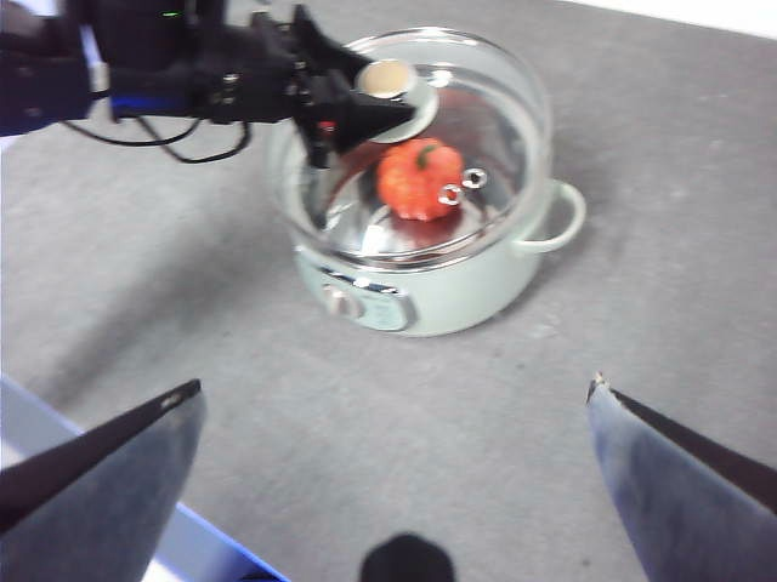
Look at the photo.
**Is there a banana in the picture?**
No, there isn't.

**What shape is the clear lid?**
The clear lid is round.

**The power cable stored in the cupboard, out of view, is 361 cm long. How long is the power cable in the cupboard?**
361 cm

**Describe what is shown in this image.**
A black robotic gripper holds the knob of a clear lid on a pale pot with an orange-red pumpkin-like object visible through the glass, all on a grey surface.

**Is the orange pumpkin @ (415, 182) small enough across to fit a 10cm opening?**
yes

